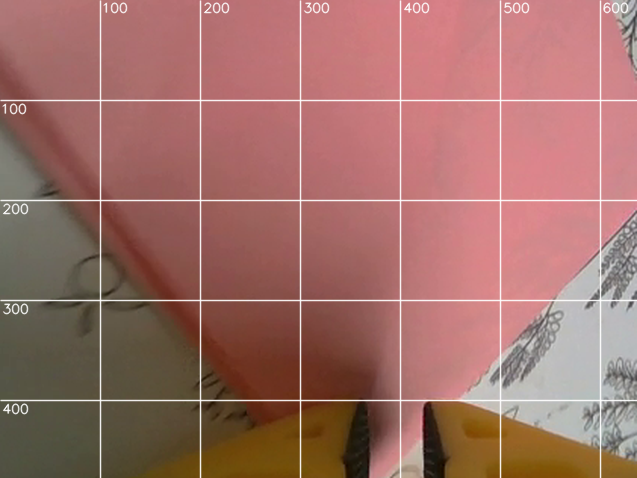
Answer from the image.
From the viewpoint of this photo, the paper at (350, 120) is 8.8 cm away.
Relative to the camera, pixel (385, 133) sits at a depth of 9.1 cm.
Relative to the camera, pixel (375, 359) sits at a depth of 9.8 cm.
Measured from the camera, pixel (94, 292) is 7.8 cm away.
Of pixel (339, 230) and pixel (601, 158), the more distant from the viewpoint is pixel (601, 158).
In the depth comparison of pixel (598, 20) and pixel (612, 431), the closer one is pixel (598, 20).
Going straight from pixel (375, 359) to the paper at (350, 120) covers 3.9 cm.
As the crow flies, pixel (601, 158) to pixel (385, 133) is 5.1 cm.
